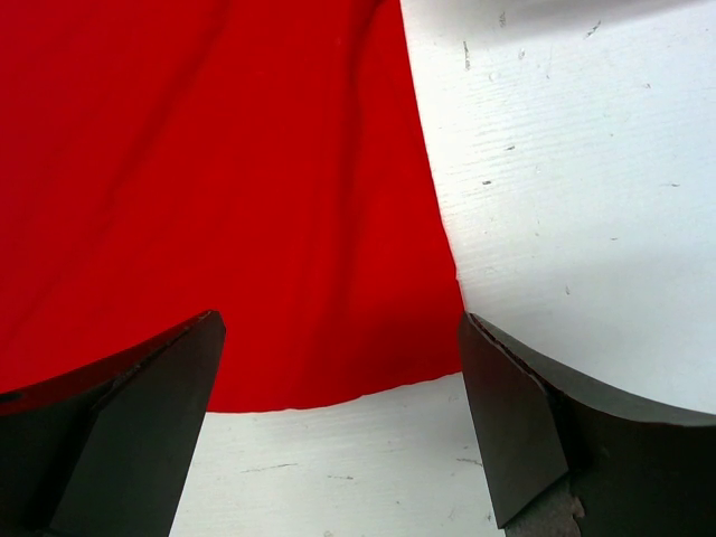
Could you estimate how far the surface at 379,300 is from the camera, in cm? 25.2 cm
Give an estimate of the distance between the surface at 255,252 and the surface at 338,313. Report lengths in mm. 61 mm
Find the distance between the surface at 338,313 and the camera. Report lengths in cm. 25.7 cm
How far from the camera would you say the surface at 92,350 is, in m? 0.282 m
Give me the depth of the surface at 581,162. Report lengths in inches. 9.1 in
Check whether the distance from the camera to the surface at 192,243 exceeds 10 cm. yes
